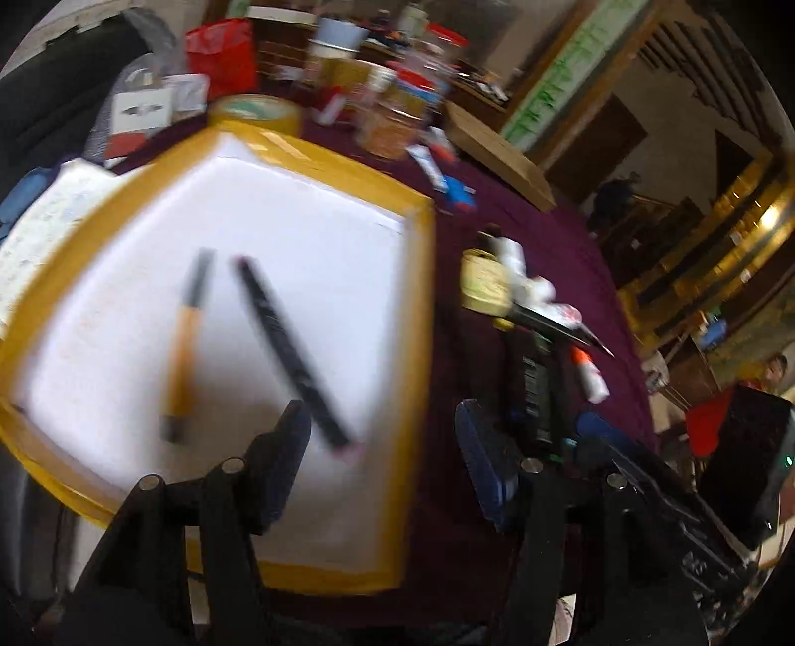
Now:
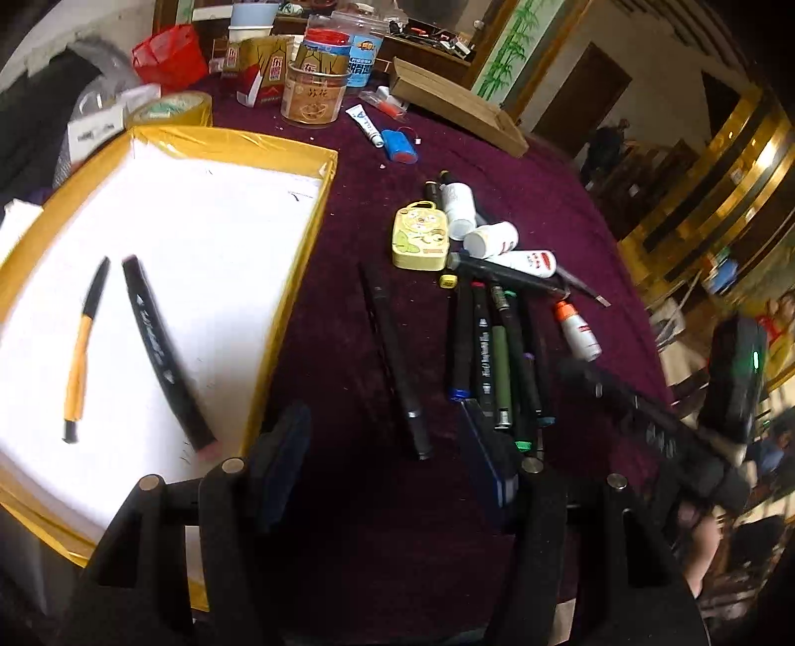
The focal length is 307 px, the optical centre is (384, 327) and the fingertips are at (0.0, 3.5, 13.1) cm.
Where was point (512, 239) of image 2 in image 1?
[547, 293]
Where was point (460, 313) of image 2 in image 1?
[511, 353]
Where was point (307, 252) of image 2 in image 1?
[413, 287]
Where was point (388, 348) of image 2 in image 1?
[459, 376]
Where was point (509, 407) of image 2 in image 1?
[548, 433]
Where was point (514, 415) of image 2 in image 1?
[554, 440]
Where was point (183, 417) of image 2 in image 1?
[322, 421]
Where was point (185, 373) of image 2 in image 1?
[320, 380]
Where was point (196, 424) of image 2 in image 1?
[335, 429]
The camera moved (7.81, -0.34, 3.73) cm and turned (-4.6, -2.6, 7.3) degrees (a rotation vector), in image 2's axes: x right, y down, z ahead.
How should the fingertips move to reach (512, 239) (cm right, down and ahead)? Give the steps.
Match in image 1: (547, 293)
Lens distortion: too large to triangulate
Estimated depth ≈ 28.5 cm
Right of the camera ≈ 13.1 cm
Down from the camera ≈ -8.9 cm
Offset = (right, down, depth) - fingertips = (13.1, -8.9, 28.5) - (0.0, 3.5, 13.1) = (13.1, -12.4, 15.4) cm
Would the fingertips close on that exact spot? no
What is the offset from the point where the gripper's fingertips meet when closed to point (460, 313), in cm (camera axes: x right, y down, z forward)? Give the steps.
Match in image 1: (511, 353)
Lens distortion: too large to triangulate
Estimated depth ≈ 23.3 cm
Right of the camera = (x - centre x) · depth / focal length = (460 - 384) · 23.3 / 307 = 5.8 cm
Down from the camera = (y - centre y) · depth / focal length = (313 - 327) · 23.3 / 307 = -1.1 cm
Offset = (right, down, depth) - fingertips = (5.8, -1.1, 23.3) - (0.0, 3.5, 13.1) = (5.8, -4.6, 10.2) cm
Would the fingertips close on that exact spot? no
